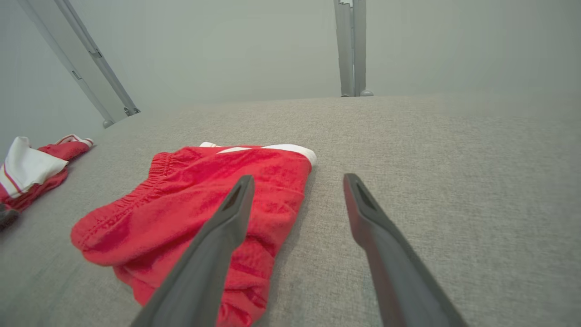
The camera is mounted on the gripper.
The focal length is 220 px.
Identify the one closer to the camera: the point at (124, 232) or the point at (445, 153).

the point at (124, 232)

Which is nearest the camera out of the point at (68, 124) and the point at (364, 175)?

the point at (364, 175)

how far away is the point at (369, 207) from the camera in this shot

8.6 centimeters

